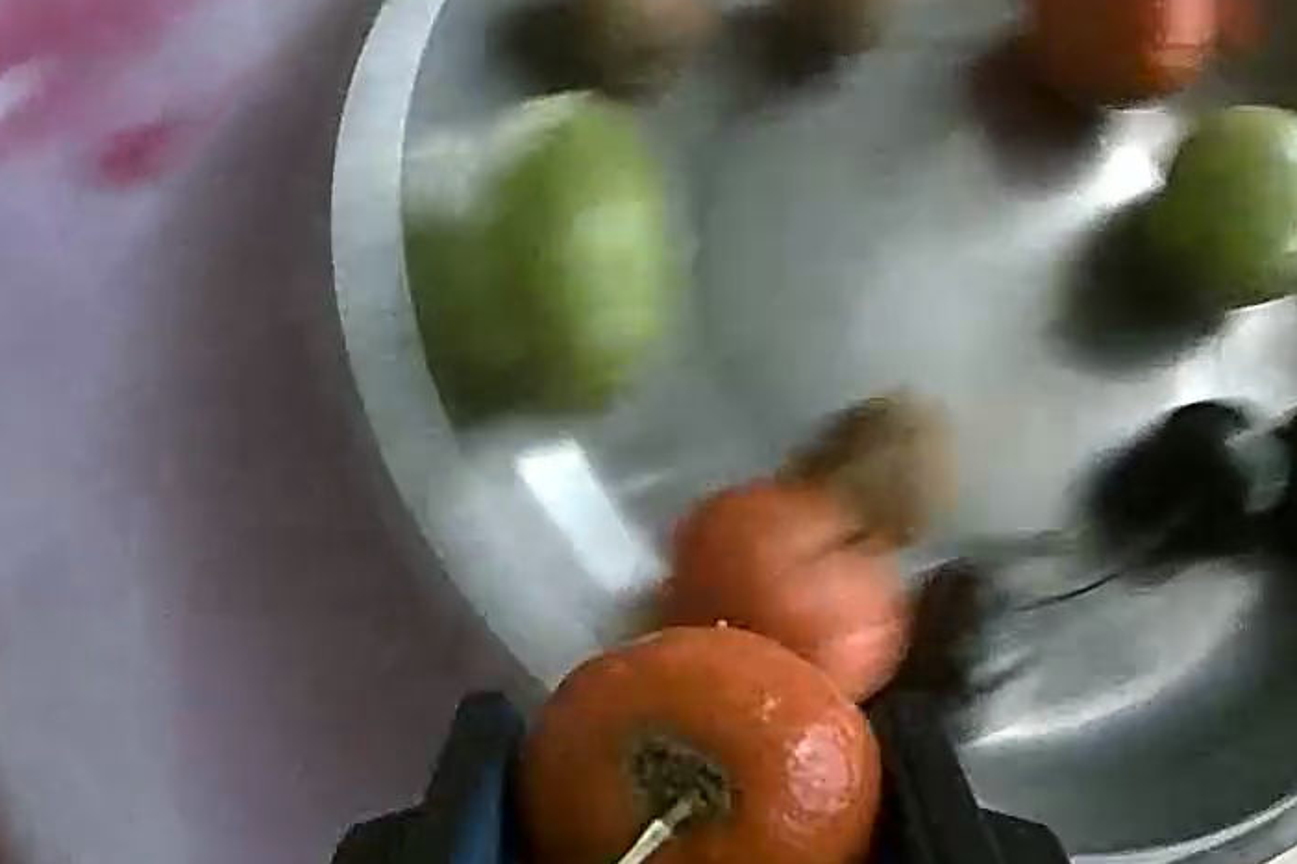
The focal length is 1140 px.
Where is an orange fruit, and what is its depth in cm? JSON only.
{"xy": [728, 731], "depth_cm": 9.6}
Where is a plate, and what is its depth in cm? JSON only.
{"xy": [881, 222], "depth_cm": 20.8}
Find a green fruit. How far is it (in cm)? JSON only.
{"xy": [1251, 213], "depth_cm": 19.1}
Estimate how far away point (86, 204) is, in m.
0.178
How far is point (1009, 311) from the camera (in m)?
0.207
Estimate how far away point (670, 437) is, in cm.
18.7
